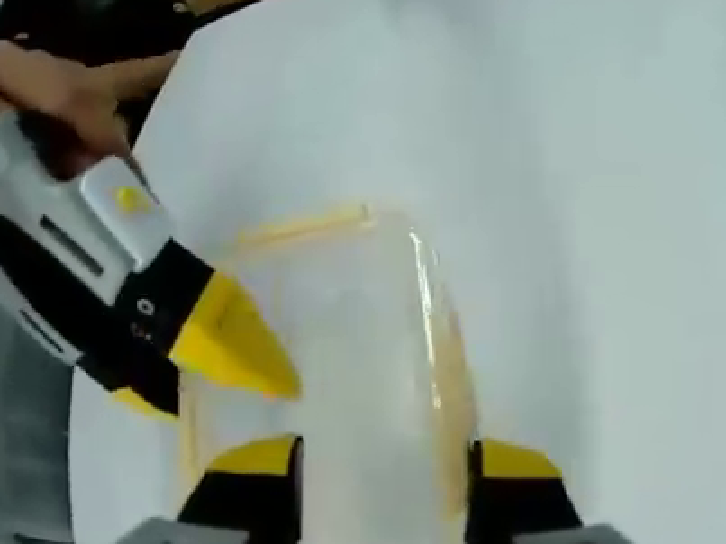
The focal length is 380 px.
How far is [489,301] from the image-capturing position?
0.640 ft

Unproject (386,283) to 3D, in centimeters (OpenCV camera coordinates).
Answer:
(1.3, 0.7, 21.7)

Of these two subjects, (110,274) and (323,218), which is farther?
(323,218)

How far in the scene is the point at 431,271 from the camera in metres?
0.212

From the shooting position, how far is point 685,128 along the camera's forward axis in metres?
0.190

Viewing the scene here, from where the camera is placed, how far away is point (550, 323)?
0.591 feet

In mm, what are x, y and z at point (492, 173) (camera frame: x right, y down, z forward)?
(82, -62, 223)

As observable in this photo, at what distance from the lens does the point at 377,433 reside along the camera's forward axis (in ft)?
0.610

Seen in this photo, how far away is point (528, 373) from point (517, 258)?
6.4 centimetres

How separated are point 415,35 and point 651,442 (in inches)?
14.46

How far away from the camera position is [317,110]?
11.59 inches

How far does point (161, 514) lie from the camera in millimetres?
199

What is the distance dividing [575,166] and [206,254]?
0.878ft

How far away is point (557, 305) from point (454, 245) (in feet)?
0.223

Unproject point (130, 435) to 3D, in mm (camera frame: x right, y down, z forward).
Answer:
(-177, 125, 229)

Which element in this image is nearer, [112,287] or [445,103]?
[112,287]

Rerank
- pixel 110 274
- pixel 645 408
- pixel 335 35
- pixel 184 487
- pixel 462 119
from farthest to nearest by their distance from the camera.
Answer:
1. pixel 335 35
2. pixel 462 119
3. pixel 184 487
4. pixel 645 408
5. pixel 110 274

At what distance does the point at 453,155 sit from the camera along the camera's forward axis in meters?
0.237

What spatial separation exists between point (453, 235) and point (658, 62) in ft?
0.858

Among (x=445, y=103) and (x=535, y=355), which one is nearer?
(x=535, y=355)

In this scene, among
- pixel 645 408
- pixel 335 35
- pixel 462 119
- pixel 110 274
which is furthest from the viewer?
pixel 335 35

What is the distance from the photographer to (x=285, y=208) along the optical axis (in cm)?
26.2

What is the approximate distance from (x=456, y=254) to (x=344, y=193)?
88mm
